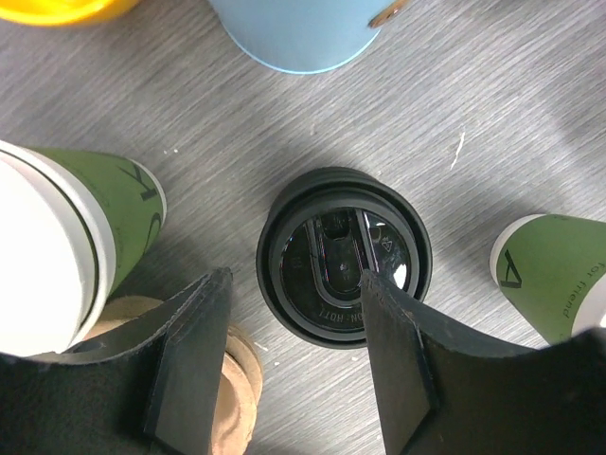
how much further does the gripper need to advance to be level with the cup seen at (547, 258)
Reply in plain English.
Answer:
The along-axis distance from the fingertips to the cup seen at (547, 258) works out to 2.7 cm.
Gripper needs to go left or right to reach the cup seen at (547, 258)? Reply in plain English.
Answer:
The side of the gripper that the cup seen at (547, 258) is on is the right.
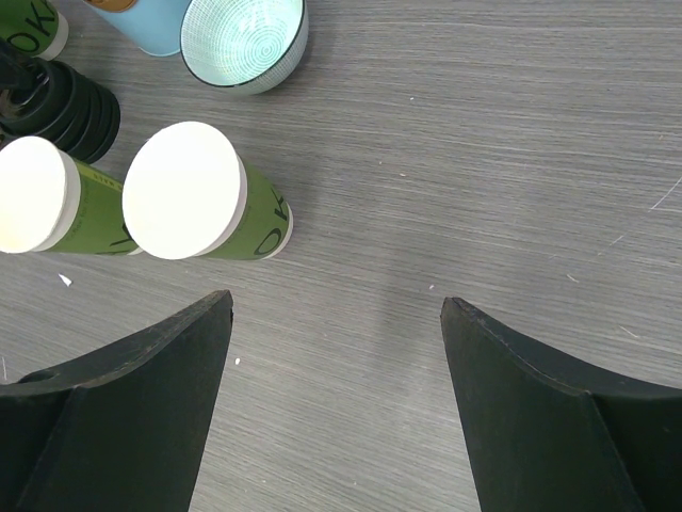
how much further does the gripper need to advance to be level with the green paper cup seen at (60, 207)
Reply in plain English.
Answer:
The along-axis distance from the fingertips to the green paper cup seen at (60, 207) works out to 12.9 cm.
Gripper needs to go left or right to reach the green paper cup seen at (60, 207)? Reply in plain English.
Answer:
The side of the gripper that the green paper cup seen at (60, 207) is on is the left.
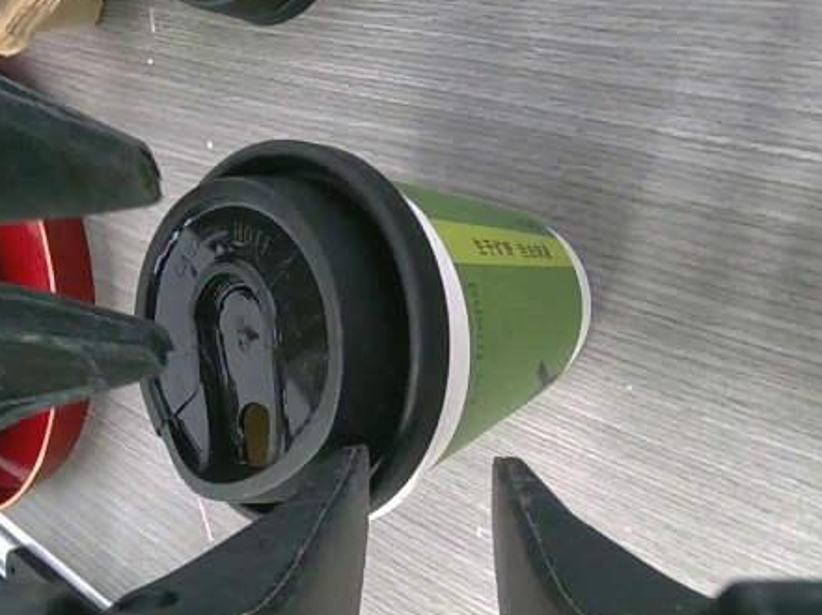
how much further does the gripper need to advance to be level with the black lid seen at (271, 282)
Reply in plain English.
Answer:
The along-axis distance from the fingertips to the black lid seen at (271, 282) works out to 2.9 cm.
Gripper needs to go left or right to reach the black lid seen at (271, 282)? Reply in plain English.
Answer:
The side of the gripper that the black lid seen at (271, 282) is on is the left.
